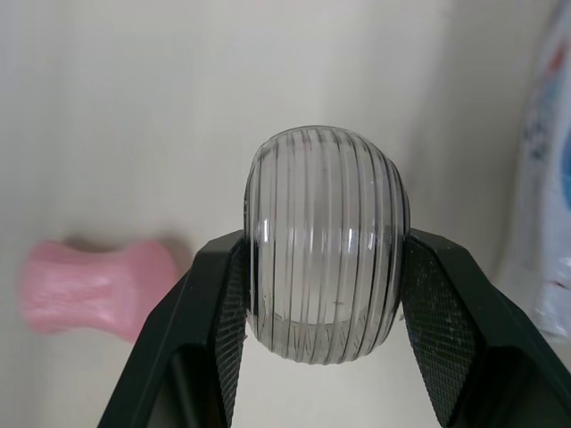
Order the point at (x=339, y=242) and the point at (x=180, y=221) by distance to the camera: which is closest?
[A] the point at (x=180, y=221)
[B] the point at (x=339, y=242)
B
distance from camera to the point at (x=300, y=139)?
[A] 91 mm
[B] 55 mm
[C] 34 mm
A
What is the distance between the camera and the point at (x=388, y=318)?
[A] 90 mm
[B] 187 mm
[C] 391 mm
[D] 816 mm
A
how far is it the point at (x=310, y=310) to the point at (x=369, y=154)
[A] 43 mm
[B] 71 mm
A
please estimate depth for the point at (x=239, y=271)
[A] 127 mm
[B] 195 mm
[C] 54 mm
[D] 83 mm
D
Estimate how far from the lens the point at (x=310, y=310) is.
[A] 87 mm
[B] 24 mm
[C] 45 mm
A
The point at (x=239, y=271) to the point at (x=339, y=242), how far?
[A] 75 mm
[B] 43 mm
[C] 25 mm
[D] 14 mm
C
